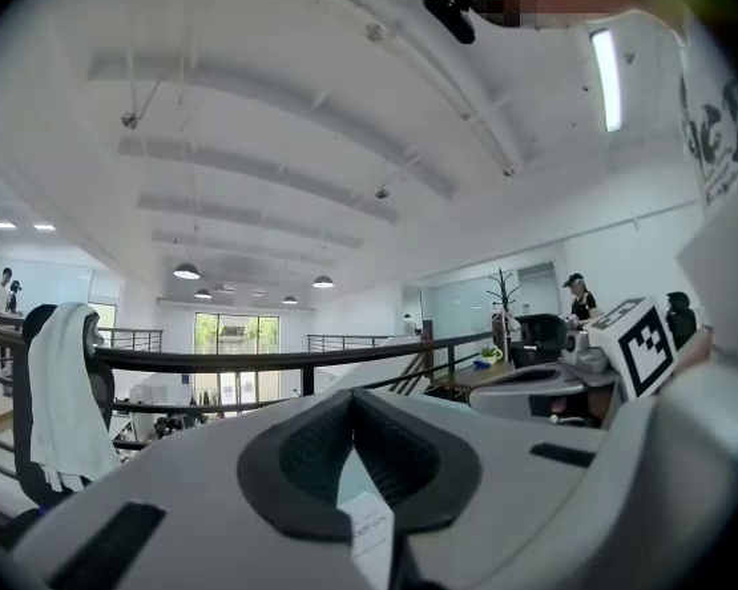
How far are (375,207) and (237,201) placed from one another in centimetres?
292.9

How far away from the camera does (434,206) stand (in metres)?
4.117

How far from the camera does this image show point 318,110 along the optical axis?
6.213 feet

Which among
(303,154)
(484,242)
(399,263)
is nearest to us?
(303,154)

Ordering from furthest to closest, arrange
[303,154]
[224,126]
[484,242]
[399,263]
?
1. [399,263]
2. [484,242]
3. [303,154]
4. [224,126]

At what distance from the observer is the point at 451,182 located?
11.275ft

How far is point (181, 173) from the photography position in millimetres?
2211

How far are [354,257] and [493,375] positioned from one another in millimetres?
5108

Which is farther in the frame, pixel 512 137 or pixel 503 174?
pixel 503 174

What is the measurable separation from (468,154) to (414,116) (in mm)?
1170

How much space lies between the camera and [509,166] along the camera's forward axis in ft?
8.189

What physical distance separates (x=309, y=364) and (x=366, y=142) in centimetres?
287.5

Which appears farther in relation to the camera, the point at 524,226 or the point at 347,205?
the point at 347,205

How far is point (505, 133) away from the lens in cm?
198.3

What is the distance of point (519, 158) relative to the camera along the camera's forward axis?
238.3 centimetres

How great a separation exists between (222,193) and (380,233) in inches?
151.28

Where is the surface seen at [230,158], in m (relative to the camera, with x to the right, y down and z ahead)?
(-2.154, -2.196, 2.390)

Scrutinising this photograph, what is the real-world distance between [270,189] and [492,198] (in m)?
4.062

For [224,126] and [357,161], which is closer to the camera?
[224,126]

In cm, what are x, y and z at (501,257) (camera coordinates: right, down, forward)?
(226.2, -63.7, 308.6)

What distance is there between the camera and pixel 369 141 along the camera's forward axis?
241.1 centimetres

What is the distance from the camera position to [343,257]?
20.562ft

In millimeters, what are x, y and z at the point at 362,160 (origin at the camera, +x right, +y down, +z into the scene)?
(-76, -2211, 2923)
